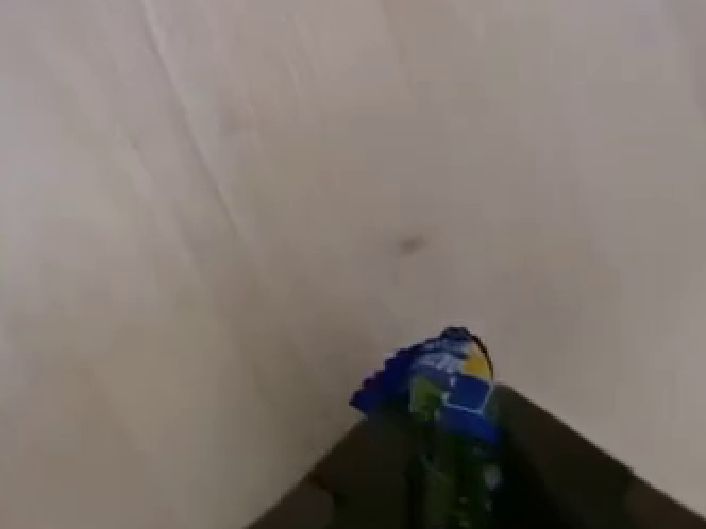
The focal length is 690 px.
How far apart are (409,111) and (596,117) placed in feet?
0.116

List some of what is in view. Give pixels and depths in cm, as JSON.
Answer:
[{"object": "granola bar", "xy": [443, 440], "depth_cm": 8.9}]

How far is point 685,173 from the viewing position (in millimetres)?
132

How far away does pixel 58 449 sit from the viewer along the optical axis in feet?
0.401

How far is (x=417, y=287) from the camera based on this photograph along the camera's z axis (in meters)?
0.127

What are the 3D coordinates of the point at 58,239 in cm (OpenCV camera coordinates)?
(-5.1, -0.4, 11.8)

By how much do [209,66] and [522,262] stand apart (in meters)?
0.066

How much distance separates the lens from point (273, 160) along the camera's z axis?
0.399ft

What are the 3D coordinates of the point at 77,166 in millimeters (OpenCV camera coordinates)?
(-47, -17, 118)

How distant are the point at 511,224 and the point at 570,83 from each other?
0.028 m

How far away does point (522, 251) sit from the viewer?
12.9cm

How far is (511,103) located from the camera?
126 millimetres

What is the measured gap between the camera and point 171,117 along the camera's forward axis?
11.9 centimetres

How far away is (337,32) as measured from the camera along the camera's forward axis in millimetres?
121

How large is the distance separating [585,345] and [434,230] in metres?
0.038
